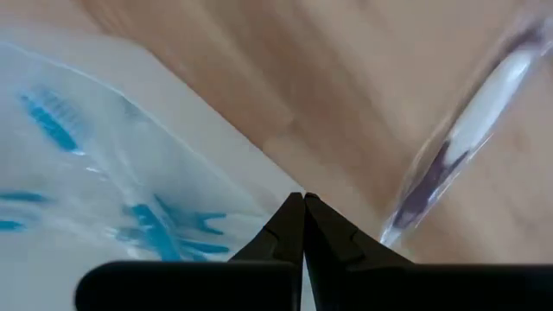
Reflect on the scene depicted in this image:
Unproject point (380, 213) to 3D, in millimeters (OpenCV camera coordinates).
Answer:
(64, 35, 174)

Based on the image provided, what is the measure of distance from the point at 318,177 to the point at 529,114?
4.57 inches

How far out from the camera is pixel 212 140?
0.505 feet

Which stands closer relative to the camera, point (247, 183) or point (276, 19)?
point (276, 19)

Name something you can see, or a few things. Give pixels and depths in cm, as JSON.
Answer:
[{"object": "wrapped brush", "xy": [458, 147], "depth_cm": 15.0}]

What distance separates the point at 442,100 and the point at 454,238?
0.311ft

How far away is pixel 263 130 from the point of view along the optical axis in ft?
0.51

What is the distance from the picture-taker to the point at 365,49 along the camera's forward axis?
0.447 feet

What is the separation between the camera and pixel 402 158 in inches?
6.26

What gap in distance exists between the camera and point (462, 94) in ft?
0.47

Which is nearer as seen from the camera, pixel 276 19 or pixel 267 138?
pixel 276 19

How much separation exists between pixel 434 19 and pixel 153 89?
141 millimetres

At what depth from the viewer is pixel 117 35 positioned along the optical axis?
13.6cm

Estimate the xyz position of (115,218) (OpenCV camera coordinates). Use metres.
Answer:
(-0.098, 0.038, 0.170)

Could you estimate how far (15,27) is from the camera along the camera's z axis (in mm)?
135

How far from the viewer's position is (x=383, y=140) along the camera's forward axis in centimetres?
15.5

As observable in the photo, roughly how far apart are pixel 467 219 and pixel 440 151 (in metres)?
0.06
